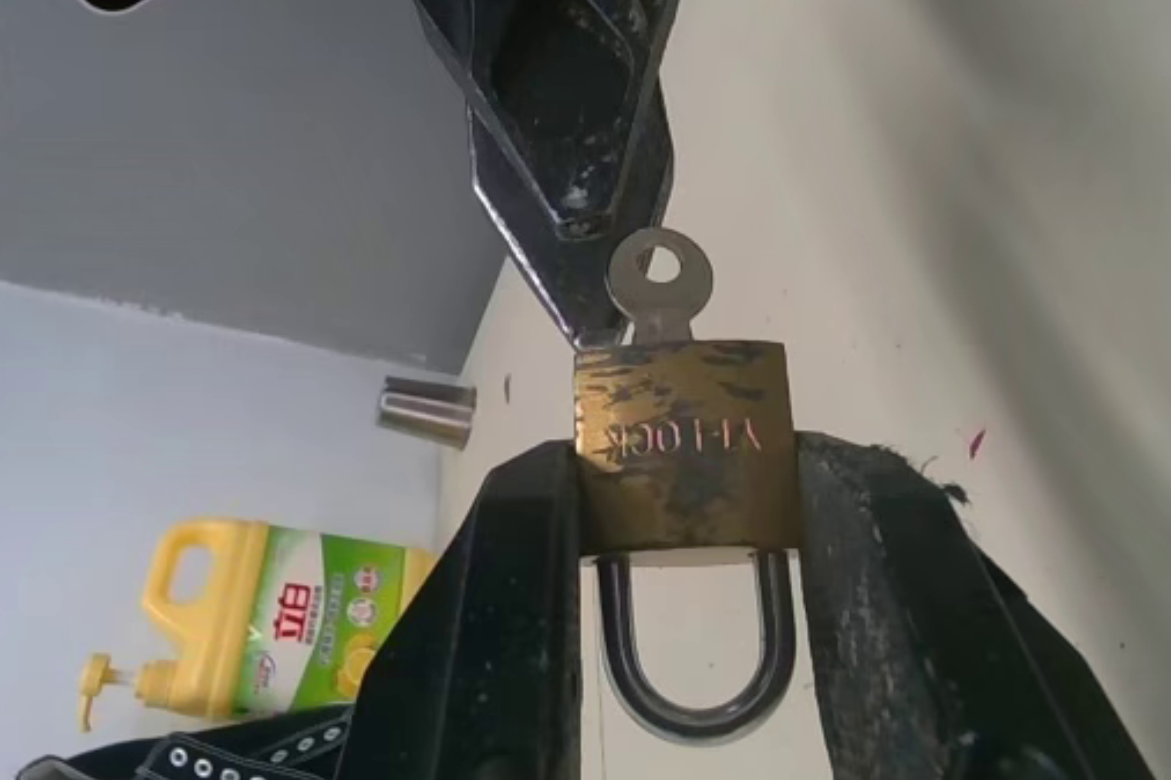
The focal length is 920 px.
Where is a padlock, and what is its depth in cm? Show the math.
Pixel: (686, 438)
Edge pixels: (676, 235), (700, 742)
Size in pixels = sqrt((700 - 676)^2 + (742 - 235)^2) = 508 px
Actual size ≈ 5.7 cm
Depth = focal length * actual size / size in pixels = 920 * 5.7 / 508 = 10.3 cm
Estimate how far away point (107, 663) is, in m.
0.607
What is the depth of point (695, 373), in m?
0.097
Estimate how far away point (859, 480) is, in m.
0.080
